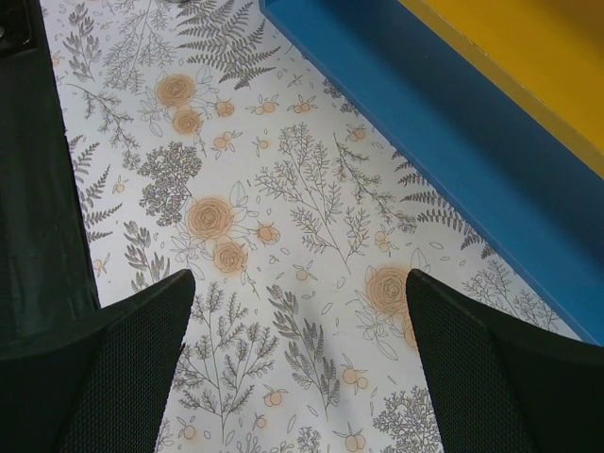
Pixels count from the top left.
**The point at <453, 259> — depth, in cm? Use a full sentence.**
The point at <453, 259> lies at roughly 32.1 cm from the camera.

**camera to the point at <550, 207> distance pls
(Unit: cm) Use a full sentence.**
In camera coordinates, the point at <550, 207> has a depth of 32.2 cm.

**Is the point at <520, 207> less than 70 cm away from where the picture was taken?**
Yes.

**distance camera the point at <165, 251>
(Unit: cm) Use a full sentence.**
The camera is separated from the point at <165, 251> by 32.4 cm.

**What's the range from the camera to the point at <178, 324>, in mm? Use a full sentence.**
Measured from the camera, the point at <178, 324> is 131 mm away.

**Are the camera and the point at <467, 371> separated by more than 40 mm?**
Yes.

